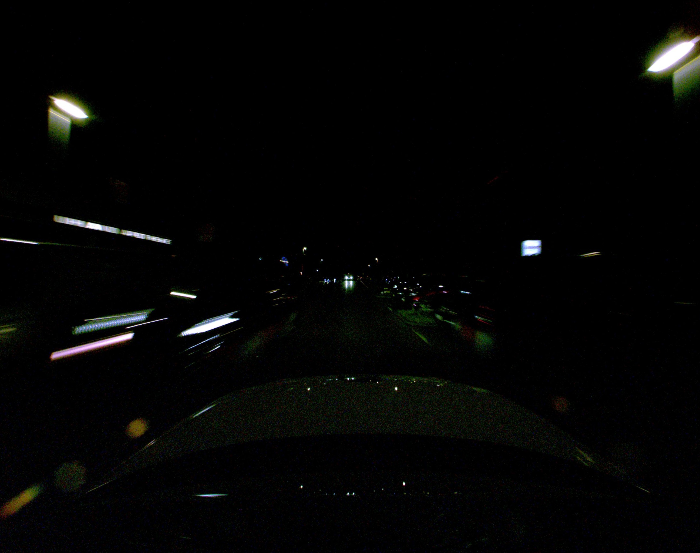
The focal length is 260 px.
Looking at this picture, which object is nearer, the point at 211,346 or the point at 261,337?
the point at 211,346

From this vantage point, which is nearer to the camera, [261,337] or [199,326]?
[199,326]

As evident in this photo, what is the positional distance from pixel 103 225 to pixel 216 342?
1388 centimetres

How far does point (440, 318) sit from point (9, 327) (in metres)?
7.17

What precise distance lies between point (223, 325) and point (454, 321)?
4.10 m

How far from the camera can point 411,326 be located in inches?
313

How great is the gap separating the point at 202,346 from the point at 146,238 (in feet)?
51.5

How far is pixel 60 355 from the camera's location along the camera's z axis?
11.1 feet

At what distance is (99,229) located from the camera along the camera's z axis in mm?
12235

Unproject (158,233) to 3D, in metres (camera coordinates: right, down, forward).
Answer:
(-11.90, -2.46, 15.88)

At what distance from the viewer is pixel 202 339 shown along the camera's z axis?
338 centimetres

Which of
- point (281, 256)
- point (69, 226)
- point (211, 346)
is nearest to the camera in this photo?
point (211, 346)

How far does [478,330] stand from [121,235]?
672 inches

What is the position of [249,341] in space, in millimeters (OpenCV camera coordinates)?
(-1512, 938, 3745)

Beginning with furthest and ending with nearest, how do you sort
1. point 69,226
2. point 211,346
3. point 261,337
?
point 69,226, point 261,337, point 211,346

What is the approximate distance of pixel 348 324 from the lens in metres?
8.31

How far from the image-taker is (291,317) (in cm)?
611

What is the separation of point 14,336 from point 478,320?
18.3ft

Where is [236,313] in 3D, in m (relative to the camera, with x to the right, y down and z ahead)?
(-1.76, 0.56, 3.88)

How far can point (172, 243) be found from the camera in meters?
17.2

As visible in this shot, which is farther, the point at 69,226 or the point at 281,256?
the point at 281,256

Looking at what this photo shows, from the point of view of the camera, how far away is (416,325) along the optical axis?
26.2 ft

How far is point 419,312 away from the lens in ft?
32.3
